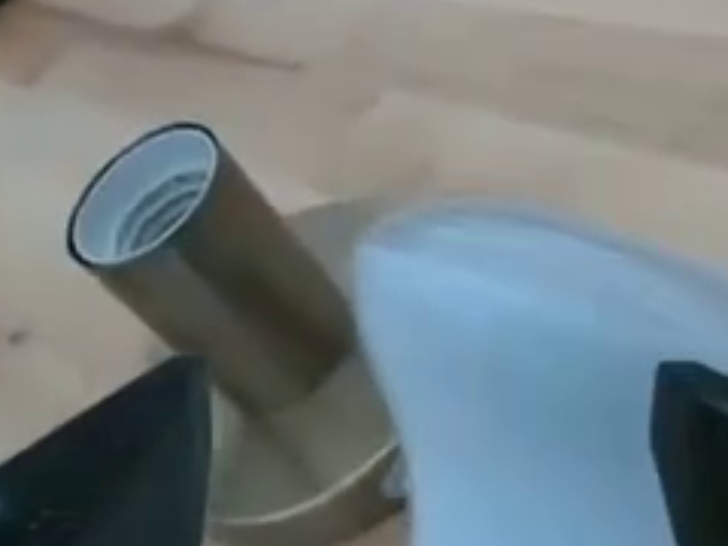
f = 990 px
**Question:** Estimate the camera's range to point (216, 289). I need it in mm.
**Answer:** 205 mm

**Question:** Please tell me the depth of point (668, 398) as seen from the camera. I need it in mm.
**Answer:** 104 mm

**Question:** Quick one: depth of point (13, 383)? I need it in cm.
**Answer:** 31.6 cm

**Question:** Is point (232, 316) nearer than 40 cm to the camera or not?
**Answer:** yes

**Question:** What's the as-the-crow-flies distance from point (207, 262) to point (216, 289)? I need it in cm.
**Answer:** 0.8 cm

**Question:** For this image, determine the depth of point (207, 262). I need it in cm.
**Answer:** 19.9 cm

